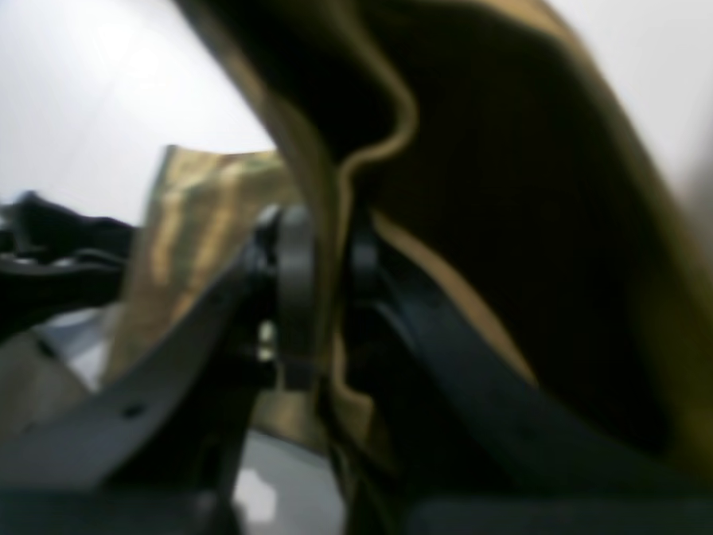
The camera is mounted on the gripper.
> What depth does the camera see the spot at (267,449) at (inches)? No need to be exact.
10 in
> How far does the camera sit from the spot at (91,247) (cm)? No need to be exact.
29 cm
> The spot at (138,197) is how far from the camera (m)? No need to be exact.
0.34 m
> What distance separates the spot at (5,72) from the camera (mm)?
469 mm
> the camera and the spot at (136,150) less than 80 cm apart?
yes
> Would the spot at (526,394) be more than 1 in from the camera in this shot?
yes
